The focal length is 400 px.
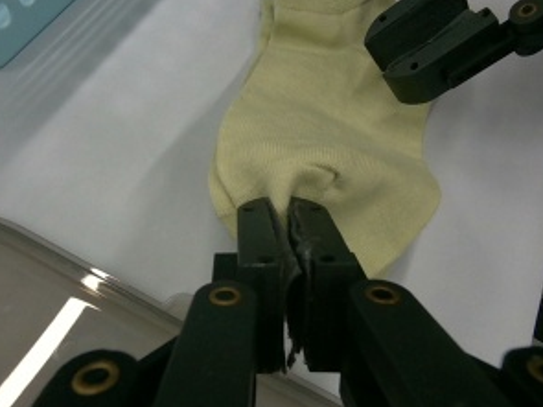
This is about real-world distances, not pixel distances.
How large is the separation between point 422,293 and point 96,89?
16.1 centimetres

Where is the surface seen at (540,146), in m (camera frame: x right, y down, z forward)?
(0.133, -0.028, 0.206)

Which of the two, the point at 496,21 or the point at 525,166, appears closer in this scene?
the point at 496,21

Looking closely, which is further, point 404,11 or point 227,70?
point 227,70

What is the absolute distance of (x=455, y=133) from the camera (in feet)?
0.654

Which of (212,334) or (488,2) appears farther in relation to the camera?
(488,2)

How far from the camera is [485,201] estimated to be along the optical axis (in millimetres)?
187

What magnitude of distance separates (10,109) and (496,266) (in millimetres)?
214

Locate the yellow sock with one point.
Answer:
[326,120]

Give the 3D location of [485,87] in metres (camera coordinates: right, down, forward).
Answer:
(0.112, -0.061, 0.216)

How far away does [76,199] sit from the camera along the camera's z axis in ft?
0.489

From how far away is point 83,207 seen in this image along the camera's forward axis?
14.8 cm

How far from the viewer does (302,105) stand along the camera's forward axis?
175 millimetres

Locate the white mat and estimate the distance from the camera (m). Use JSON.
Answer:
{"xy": [85, 155], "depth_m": 0.157}

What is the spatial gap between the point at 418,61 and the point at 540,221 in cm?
9.8

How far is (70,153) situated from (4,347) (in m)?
0.074

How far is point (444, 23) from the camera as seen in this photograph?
6.21 inches

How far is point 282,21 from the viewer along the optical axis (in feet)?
0.632

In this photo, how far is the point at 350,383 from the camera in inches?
2.74
